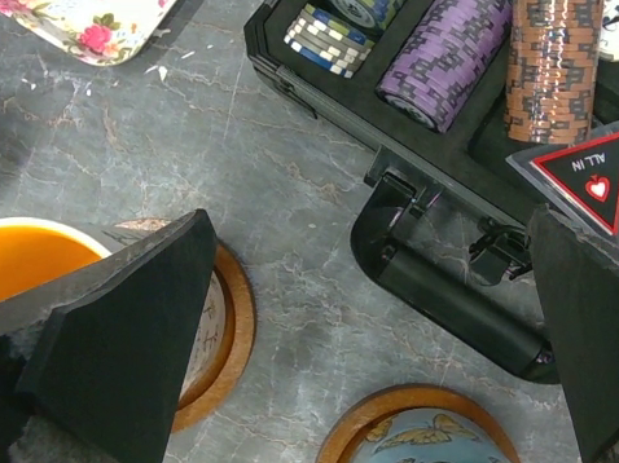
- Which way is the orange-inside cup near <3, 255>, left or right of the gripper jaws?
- Left
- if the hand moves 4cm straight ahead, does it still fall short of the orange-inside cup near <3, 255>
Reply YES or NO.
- NO
